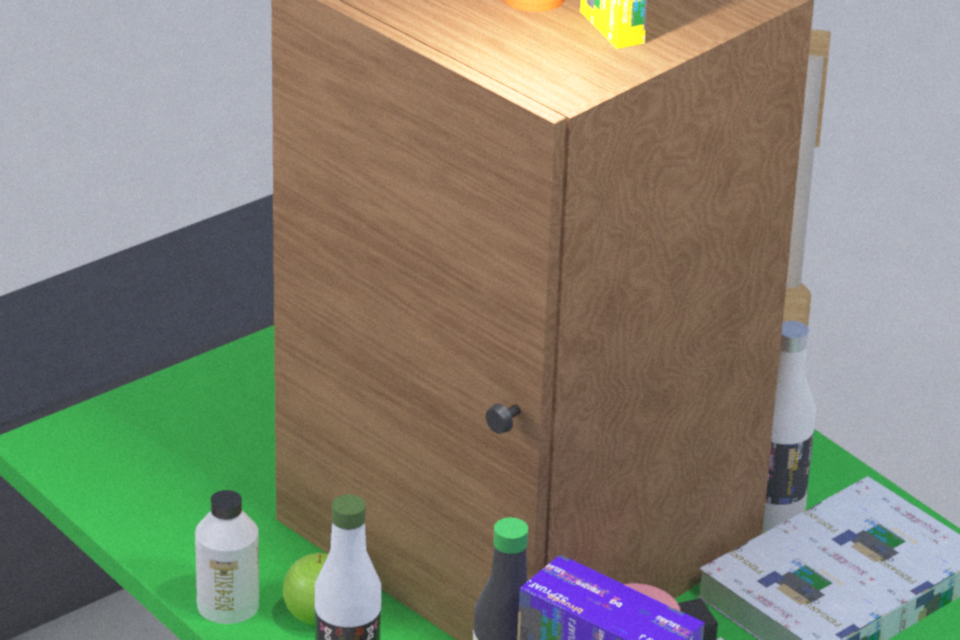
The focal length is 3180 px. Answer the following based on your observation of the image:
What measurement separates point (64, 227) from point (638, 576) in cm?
248.5

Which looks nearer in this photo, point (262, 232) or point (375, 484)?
point (375, 484)

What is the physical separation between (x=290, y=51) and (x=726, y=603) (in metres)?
0.69

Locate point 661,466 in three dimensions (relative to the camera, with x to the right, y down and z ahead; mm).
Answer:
(170, 137, 2987)

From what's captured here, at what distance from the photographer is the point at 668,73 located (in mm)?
2728

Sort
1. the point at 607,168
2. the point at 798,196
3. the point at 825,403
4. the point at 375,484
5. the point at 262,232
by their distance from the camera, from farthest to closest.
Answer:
the point at 825,403, the point at 262,232, the point at 798,196, the point at 375,484, the point at 607,168

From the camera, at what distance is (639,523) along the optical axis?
300.1 centimetres

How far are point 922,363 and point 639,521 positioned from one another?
7.067 feet

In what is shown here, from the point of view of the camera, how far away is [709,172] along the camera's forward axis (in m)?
2.84

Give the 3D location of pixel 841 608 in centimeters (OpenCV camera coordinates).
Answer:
(34.6, 27.6, 304.6)

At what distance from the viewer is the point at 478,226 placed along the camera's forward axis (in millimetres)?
2774

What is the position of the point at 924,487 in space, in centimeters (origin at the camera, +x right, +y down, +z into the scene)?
(67.1, 25.3, 480.2)

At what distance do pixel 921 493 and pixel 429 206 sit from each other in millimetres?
2130

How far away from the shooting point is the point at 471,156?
2.74 m

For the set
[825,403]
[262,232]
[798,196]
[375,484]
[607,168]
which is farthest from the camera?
[825,403]

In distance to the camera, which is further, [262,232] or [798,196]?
[262,232]

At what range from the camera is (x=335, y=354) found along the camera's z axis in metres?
3.00

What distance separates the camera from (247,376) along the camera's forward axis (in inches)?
133.94

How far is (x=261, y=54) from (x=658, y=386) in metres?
3.03

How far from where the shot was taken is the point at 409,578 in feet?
10.04

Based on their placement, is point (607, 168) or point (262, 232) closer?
point (607, 168)

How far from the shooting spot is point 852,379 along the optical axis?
5.04m

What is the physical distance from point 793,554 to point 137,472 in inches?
26.60
